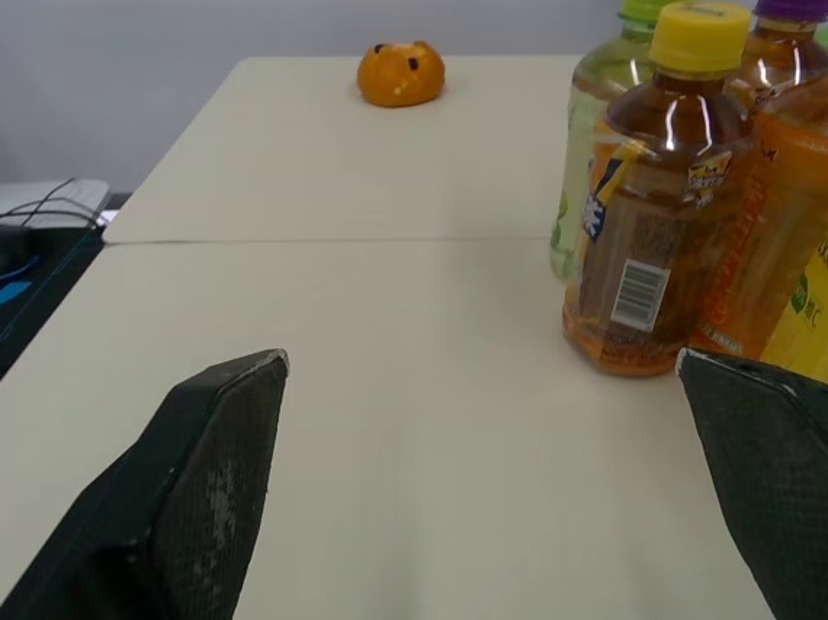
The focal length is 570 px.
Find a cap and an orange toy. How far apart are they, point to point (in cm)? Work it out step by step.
Cap: at (700, 35), depth ≈ 18.5 cm
Orange toy: at (400, 73), depth ≈ 52.6 cm
Difference in the image plane ≈ 17.7 cm
Depth difference = 52.6 − 18.5 = 34.1 cm
Straight-line distance = √(difference in the image plane² + depth difference²) = √(17.7² + 34.1²) = 38.4 cm
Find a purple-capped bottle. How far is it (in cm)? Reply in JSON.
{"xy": [780, 58], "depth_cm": 25.0}
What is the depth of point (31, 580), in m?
0.055
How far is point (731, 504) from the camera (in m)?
0.085
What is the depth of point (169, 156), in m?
0.474
